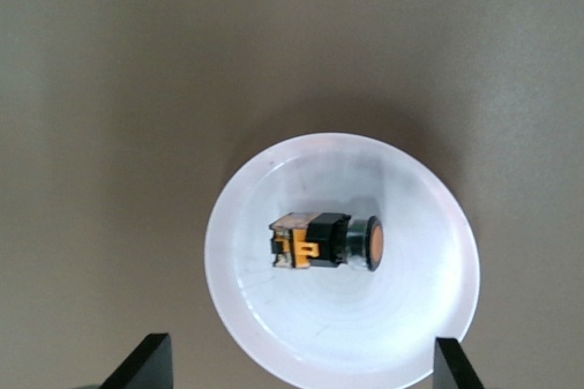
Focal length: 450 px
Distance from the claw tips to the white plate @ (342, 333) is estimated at 0.165 meters.
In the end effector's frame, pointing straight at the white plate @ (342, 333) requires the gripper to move down.
